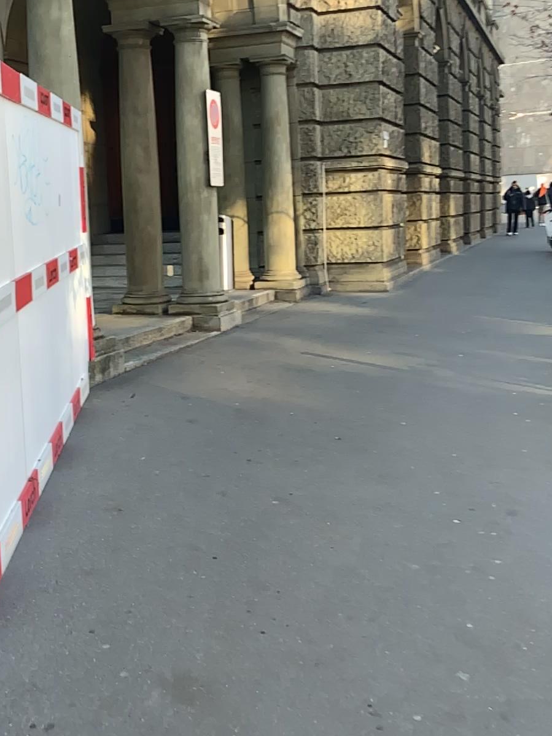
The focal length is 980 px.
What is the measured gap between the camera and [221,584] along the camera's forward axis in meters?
3.87

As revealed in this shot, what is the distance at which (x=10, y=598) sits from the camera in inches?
147

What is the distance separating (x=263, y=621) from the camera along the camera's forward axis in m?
3.56

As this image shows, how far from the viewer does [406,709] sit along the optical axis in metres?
2.99

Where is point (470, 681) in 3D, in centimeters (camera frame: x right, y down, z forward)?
(60, 96, 315)

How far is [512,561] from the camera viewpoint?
4064 millimetres

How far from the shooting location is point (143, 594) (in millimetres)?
3789

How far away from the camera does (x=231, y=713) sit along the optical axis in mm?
2965

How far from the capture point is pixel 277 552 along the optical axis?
4.19 metres

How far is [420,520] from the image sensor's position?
452cm

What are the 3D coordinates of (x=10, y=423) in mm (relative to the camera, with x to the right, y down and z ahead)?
(-1193, 251, 4397)
